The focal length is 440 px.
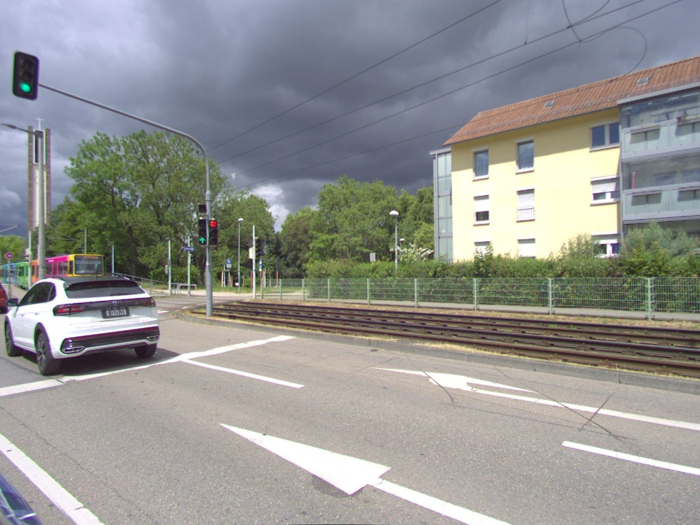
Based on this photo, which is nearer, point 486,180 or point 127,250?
point 486,180

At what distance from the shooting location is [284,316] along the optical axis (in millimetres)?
15305

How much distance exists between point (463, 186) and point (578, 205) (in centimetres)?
637

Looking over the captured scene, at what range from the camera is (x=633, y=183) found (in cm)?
2073

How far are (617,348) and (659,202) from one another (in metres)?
13.6

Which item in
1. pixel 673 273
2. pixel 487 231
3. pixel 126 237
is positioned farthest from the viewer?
pixel 126 237

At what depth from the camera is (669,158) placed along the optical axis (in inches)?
775

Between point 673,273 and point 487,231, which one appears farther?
point 487,231

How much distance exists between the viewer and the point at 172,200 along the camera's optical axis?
49.1 metres

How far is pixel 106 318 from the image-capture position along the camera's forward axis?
587 centimetres

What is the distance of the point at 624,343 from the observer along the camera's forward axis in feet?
26.9

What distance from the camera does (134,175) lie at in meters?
46.1

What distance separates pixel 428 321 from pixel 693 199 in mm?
13057

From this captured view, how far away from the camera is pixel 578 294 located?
1520 cm

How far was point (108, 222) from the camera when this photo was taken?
150 feet

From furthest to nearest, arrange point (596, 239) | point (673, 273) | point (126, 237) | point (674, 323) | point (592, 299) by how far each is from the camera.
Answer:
point (126, 237) > point (596, 239) > point (592, 299) > point (673, 273) > point (674, 323)

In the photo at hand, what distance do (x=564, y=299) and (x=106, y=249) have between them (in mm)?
48829

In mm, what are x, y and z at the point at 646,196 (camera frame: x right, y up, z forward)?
(12556, 2721, 18870)

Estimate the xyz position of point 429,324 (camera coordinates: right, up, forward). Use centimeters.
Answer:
(242, -184, 1339)

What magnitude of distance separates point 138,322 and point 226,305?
16.2 meters

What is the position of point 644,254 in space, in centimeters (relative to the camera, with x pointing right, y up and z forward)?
(923, 24, 1396)

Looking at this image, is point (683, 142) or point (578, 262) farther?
point (683, 142)

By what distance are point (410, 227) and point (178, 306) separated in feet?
228
